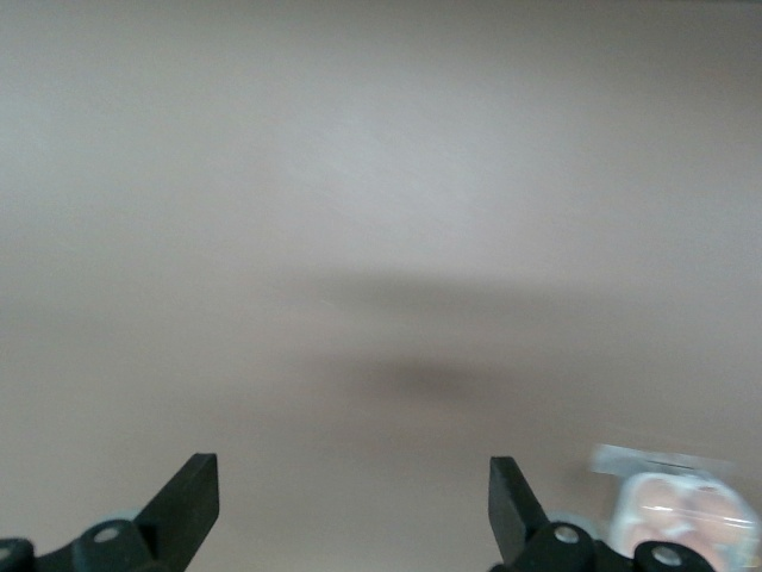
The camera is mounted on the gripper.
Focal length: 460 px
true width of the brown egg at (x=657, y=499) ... 4.2 centimeters
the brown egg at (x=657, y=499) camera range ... 43.7 centimeters
